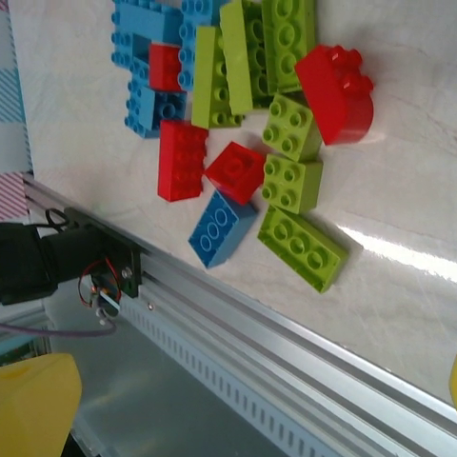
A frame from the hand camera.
Reading the scene left to right like a line of text, which comes first, the blue brick located at 227,221 or the lime green brick located at 313,256? the blue brick
If the blue brick located at 227,221 and the lime green brick located at 313,256 swapped places, would the blue brick located at 227,221 end up farther right in the picture? yes
